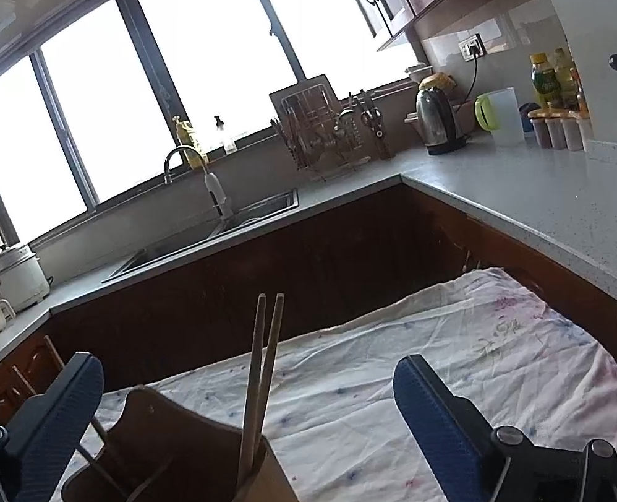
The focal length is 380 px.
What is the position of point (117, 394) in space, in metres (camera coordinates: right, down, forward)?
(-0.304, 0.238, 0.533)

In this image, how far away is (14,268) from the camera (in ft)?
4.722

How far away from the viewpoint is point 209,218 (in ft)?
6.508

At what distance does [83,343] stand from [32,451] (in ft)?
5.473

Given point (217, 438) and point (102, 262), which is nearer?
point (217, 438)

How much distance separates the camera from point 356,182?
137.3 cm

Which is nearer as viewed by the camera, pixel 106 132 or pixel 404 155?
pixel 404 155

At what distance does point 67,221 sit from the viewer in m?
1.954

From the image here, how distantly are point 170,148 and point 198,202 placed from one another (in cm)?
40.0

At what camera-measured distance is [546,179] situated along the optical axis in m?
0.633

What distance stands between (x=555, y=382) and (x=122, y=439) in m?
0.361

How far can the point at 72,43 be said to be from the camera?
177.8 centimetres

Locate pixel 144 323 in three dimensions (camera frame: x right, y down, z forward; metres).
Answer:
(-0.648, 0.295, 1.407)

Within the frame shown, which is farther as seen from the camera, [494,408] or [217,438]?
[494,408]

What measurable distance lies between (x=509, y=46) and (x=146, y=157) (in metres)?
1.966

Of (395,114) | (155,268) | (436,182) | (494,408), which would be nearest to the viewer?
(494,408)

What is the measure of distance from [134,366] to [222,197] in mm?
900

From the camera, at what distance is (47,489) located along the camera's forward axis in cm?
5.9

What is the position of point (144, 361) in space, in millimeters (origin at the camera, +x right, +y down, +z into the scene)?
(-682, 476, 1459)

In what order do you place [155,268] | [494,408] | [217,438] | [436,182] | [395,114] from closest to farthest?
[217,438], [494,408], [436,182], [155,268], [395,114]

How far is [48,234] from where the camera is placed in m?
1.943

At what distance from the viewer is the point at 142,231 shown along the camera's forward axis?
198.9cm

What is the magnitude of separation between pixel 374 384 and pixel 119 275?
1.292 meters
